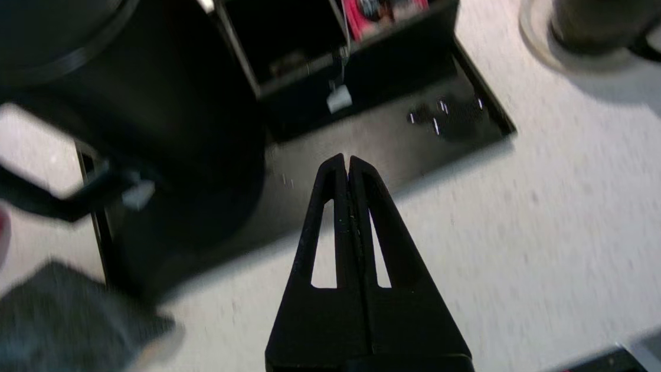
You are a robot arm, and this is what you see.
Can you tell me which is farther away, the spot at pixel (223, 357) or the kettle handle located at (12, 185)?

The spot at pixel (223, 357).

In this picture, how far from the camera is the grey cloth located at (47, 332) (centimetres)?

Approx. 29.2 cm.

What is the distance between the camera and the spot at pixel (575, 18) (centimetres)?

Approx. 29.4 cm.

Compute the depth of the spot at pixel (222, 2) in camera coordinates. Measure in centimetres.

Approx. 29.0 cm.

Could you figure out which of the spot at pixel (120, 187) and the spot at pixel (376, 94) is farther away?

The spot at pixel (376, 94).

Now determine: the spot at pixel (115, 81) or the spot at pixel (377, 28), which is farther from the camera?

The spot at pixel (377, 28).

